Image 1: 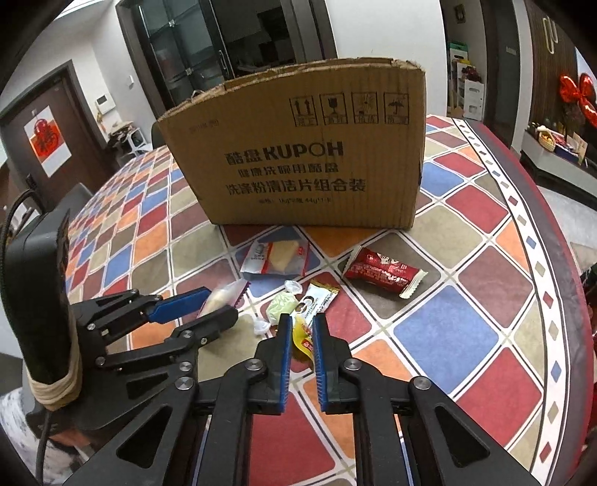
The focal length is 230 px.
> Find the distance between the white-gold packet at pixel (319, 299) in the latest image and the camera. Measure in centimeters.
17.0
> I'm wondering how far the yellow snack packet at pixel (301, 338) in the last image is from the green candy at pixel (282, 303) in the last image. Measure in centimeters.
3.3
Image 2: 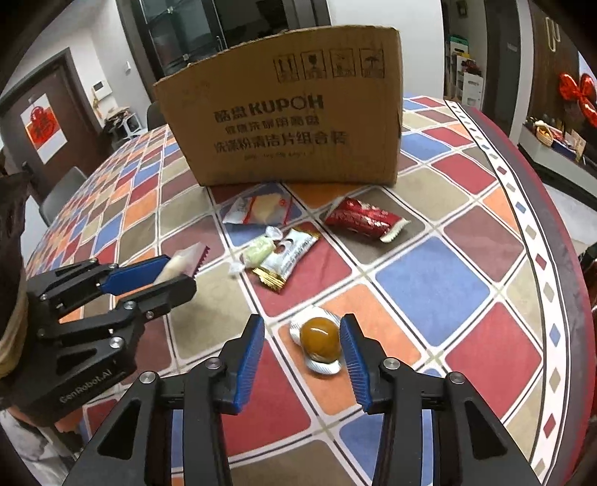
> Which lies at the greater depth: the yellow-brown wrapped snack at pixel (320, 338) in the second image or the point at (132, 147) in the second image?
point at (132, 147) in the second image
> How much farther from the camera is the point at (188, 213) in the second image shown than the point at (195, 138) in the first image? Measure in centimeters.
7.2
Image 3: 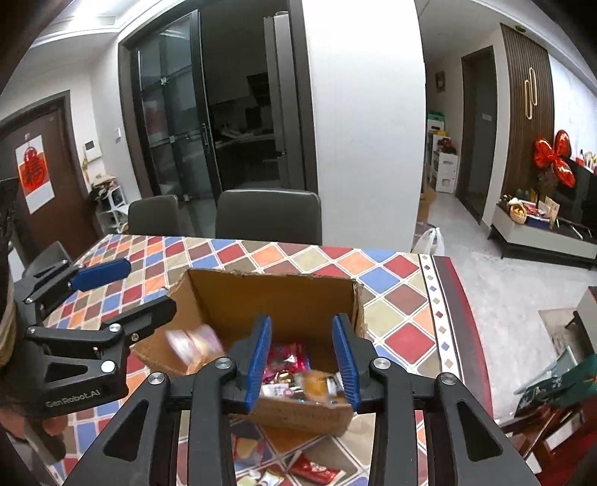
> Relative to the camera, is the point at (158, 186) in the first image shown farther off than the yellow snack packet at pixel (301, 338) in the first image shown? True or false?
True
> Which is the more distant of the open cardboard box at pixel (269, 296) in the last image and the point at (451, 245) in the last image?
point at (451, 245) in the last image
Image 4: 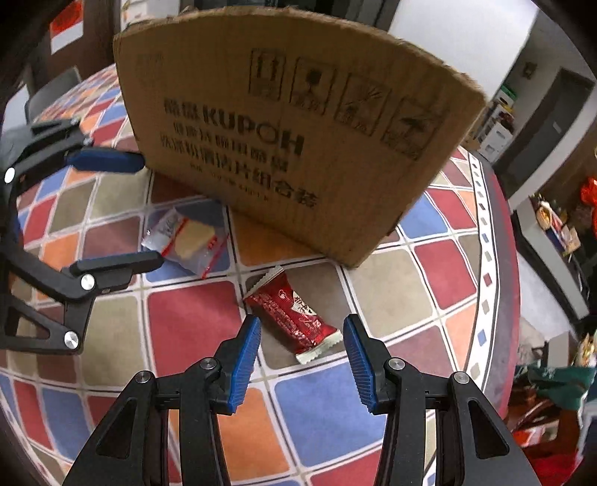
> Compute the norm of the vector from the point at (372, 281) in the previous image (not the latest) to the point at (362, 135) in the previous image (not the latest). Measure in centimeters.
91.1
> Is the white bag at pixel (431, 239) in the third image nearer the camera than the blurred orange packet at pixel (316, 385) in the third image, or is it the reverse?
blurred orange packet
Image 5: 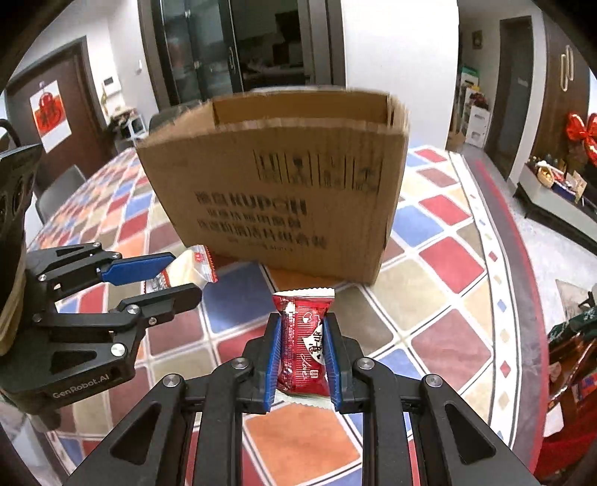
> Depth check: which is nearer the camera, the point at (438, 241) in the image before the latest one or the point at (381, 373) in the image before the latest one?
point at (381, 373) in the image before the latest one
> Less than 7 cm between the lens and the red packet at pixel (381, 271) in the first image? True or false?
False
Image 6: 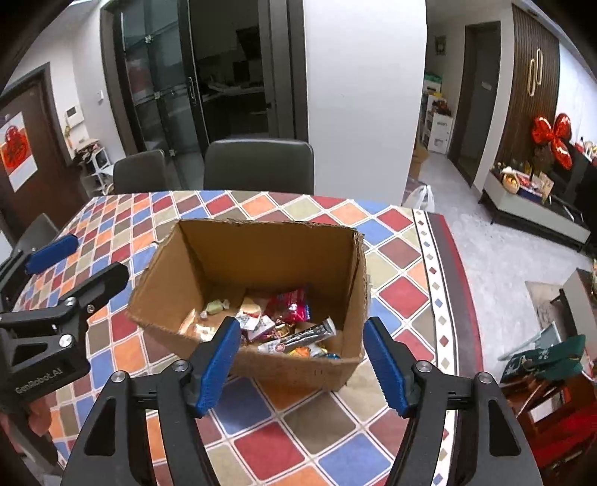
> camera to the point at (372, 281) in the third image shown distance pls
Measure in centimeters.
46.5
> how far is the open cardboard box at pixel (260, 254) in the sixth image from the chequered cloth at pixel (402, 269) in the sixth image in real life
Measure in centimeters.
26.0
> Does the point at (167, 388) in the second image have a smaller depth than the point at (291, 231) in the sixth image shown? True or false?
True
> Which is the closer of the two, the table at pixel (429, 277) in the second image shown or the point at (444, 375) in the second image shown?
point at (444, 375) in the second image shown
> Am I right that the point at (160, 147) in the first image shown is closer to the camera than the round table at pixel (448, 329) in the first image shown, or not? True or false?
False
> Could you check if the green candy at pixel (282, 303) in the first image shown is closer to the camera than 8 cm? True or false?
False
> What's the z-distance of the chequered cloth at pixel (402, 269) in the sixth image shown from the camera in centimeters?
39.5
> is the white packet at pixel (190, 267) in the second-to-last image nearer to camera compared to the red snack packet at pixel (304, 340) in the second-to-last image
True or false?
False
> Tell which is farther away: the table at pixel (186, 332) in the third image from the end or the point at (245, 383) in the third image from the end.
table at pixel (186, 332) in the third image from the end
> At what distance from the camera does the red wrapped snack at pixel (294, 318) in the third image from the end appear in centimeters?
13.5
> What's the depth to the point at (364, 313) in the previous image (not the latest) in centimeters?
19.8
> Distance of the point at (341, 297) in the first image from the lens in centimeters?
18.0
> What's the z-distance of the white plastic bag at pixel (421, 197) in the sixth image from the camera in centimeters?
128.3
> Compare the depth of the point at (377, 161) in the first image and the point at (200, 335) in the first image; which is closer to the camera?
point at (200, 335) in the first image
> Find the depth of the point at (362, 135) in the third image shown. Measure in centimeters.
104.9
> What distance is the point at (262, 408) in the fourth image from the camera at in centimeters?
12.1
